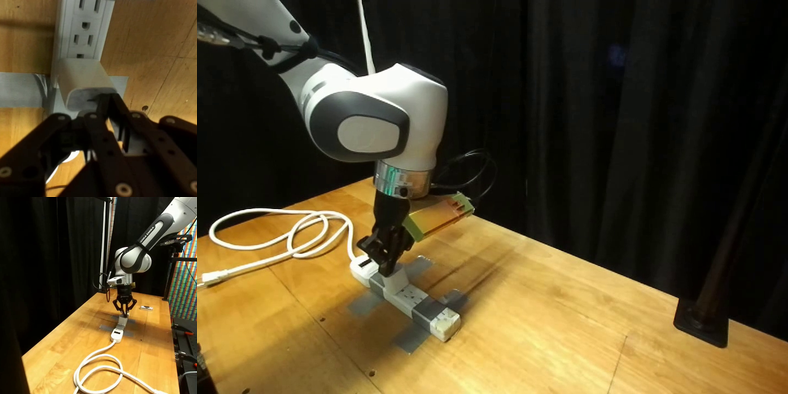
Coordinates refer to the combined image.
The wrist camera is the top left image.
measured distance the spot at pixel (177, 89) to the narrow white strip @ (82, 34) (millimeters) = 177
the spot at pixel (57, 186) camera depth (millimeters) = 372
distant one of the spot at pixel (126, 97), the narrow white strip @ (82, 34) = spot at pixel (126, 97)
range the spot at pixel (78, 22) to the spot at pixel (57, 186) (millimeters) = 312
